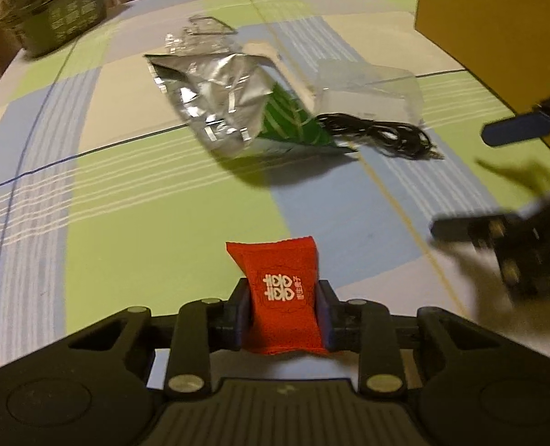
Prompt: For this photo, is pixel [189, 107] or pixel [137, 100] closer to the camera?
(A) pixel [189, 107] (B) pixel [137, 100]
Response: A

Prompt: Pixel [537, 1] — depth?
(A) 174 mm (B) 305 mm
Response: A

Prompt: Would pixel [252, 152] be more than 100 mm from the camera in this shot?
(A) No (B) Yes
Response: B

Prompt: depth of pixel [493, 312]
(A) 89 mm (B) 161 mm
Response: B

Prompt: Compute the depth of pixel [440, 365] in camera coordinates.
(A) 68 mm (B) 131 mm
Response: A

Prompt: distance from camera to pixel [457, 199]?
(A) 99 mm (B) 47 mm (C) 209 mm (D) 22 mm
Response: C

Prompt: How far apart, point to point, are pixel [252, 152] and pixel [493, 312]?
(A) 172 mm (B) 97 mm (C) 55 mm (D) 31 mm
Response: A

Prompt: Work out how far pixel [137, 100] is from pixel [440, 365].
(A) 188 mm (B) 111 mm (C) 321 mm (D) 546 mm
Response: C

